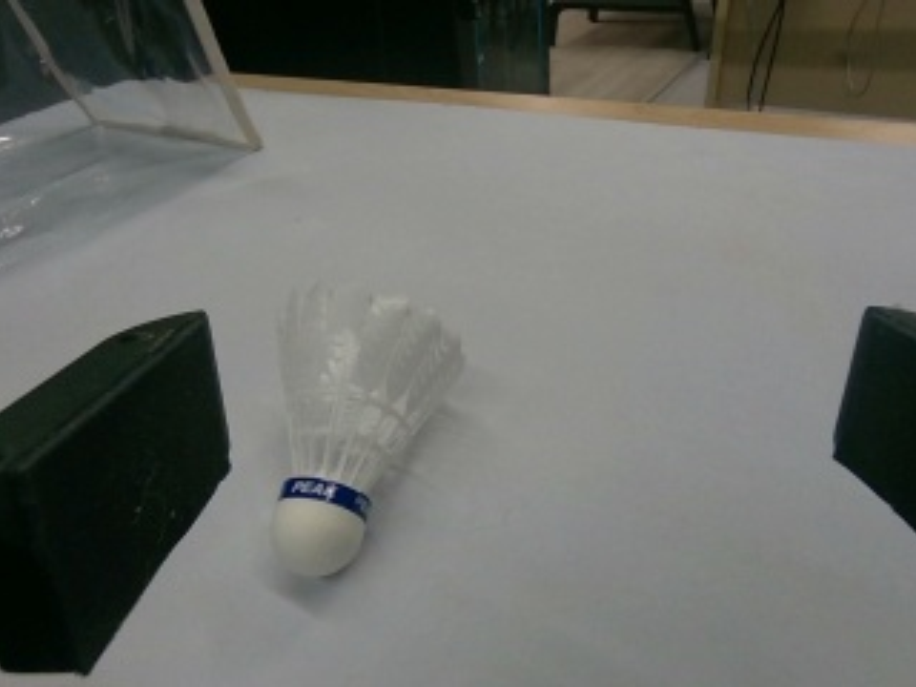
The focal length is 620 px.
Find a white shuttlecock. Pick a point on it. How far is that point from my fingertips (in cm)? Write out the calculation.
Where the fingertips would meet: at (534, 379), depth ≈ 11.2 cm
White shuttlecock: at (370, 353), depth ≈ 18.7 cm
Forward = object depth - fingertip depth = 18.7 - 11.2 = 7.5 cm
Right of the fingertips ≈ -4.3 cm
Down from the fingertips ≈ -0.3 cm
Straight-line distance = √(forward² + right² + down²) = √(7.5² + (-4.3)² + (-0.3)²) = 8.7 cm
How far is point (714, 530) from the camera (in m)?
0.180
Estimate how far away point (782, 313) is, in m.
0.255
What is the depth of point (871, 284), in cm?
26.4
